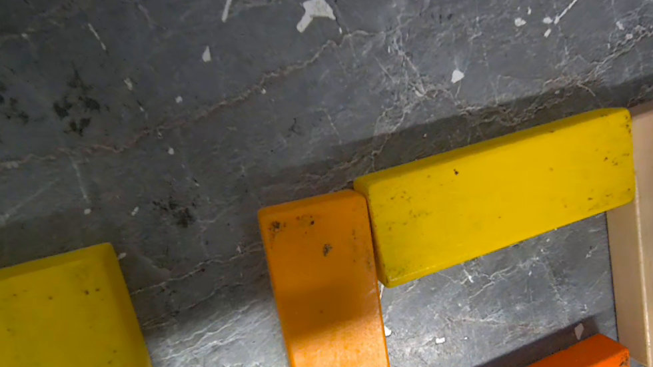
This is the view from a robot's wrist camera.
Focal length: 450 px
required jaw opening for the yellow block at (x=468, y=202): 3 centimeters
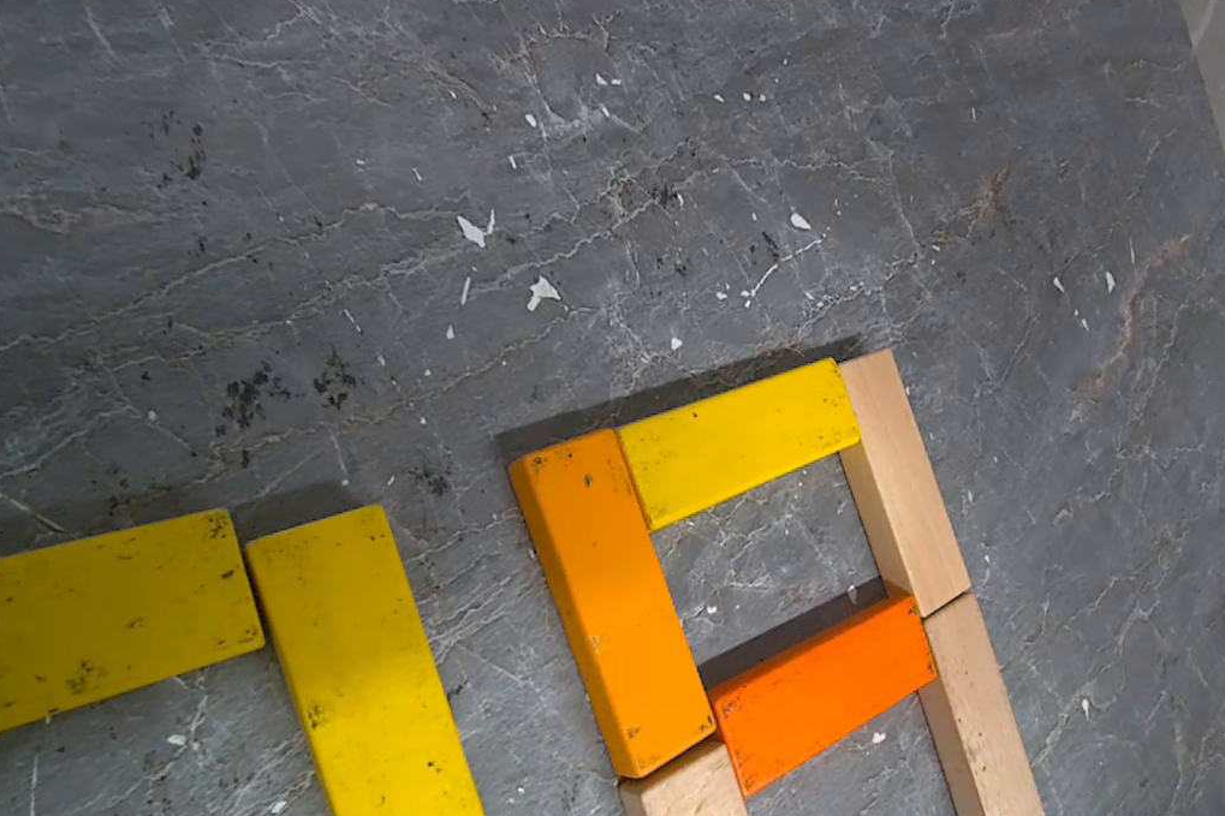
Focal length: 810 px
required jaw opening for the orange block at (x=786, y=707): 3 centimeters
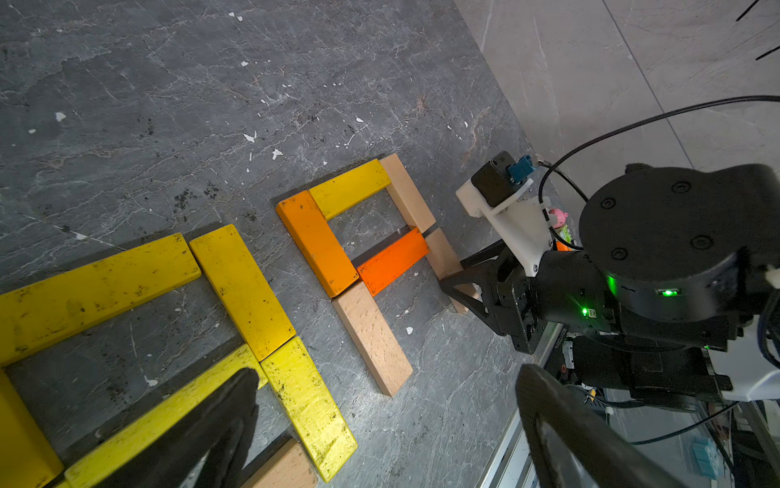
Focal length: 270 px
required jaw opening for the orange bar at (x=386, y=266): 3 centimeters
